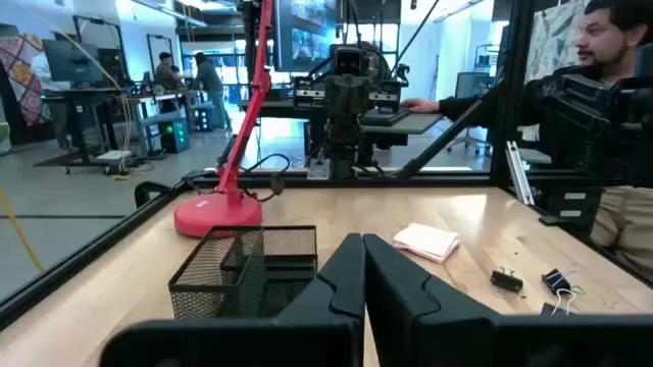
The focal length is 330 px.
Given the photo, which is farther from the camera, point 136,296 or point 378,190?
point 378,190

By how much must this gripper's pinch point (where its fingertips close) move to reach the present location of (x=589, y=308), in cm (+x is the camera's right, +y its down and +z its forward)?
(28.2, 11.6, 25.7)

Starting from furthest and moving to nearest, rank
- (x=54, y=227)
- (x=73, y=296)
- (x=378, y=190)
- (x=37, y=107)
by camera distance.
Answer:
(x=37, y=107) > (x=54, y=227) > (x=378, y=190) > (x=73, y=296)

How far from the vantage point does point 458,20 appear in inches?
173.32

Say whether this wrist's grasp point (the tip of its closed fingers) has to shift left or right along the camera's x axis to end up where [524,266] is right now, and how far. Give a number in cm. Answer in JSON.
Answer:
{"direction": "right", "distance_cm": 25.9}

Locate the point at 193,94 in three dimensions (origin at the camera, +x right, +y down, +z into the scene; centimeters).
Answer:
(-192.0, -132.7, 464.9)

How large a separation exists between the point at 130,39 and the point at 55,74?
137.9 cm

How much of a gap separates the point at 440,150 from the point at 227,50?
15.596ft

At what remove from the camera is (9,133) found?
175.67 inches

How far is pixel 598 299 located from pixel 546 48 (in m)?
3.432

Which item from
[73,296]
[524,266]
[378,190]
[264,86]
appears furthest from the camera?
[378,190]

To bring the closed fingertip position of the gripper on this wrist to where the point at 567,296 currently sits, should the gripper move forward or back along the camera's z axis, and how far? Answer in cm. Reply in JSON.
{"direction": "forward", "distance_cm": 27.7}

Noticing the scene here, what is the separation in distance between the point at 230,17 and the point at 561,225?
511.2 cm

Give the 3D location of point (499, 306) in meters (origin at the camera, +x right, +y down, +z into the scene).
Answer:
(0.193, 0.134, 0.373)

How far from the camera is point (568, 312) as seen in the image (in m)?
0.357

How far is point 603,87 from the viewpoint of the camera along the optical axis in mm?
743

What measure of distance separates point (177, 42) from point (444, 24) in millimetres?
3820

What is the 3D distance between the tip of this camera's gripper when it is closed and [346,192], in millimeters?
640

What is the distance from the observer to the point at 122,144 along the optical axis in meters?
4.259

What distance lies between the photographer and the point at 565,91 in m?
0.833

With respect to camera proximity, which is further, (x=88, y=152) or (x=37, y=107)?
(x=37, y=107)

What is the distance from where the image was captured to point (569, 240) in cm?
51.9

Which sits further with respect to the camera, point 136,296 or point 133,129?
point 133,129

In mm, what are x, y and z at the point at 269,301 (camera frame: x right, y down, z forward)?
(-67, 127, 371)

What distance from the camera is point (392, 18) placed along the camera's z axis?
4120mm

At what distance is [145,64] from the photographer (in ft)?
15.052

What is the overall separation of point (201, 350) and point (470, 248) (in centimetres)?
52.5
